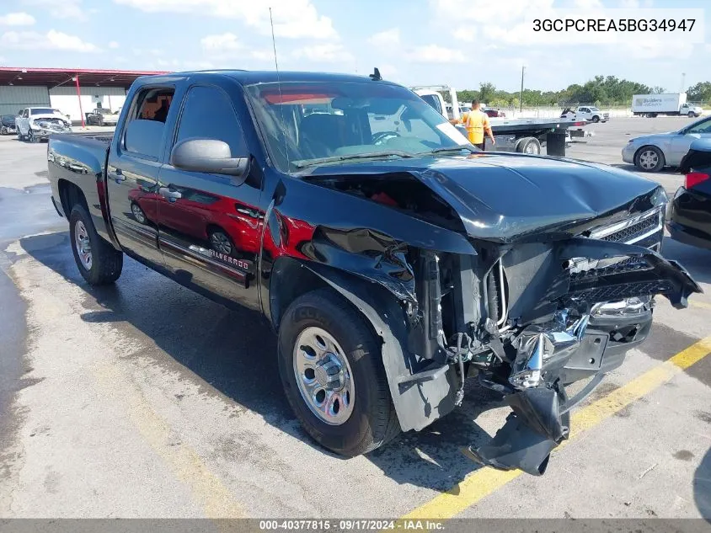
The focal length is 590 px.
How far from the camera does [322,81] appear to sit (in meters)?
4.13

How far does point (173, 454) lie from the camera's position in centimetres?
328

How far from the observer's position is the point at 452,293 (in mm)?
2664

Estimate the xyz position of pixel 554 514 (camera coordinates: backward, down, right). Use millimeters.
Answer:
(-2720, 1142, 915)

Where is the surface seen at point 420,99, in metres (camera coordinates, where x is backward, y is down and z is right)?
(-4.62, -1.30, 0.51)

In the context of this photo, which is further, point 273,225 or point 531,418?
point 273,225

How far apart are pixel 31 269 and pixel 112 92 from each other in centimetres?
5991

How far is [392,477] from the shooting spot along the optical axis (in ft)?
9.98

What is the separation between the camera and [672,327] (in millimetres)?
4936

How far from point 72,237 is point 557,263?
5314 mm

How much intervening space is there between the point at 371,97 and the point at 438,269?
2.11 metres

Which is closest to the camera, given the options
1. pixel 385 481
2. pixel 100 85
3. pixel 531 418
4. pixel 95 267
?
pixel 531 418

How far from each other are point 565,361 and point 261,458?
65.7 inches

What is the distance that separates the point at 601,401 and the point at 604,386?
0.22 metres

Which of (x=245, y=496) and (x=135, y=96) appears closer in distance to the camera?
(x=245, y=496)

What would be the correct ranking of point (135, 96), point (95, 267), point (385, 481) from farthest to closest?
1. point (95, 267)
2. point (135, 96)
3. point (385, 481)

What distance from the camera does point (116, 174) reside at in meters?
4.88

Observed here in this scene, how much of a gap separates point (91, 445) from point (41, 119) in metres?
33.0

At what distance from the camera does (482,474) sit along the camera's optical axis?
10.0 feet

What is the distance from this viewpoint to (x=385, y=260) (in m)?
2.68

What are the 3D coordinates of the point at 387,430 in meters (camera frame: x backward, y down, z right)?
(-2.93, 0.81, 0.16)

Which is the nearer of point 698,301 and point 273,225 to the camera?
point 273,225

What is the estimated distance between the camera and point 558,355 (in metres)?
2.67
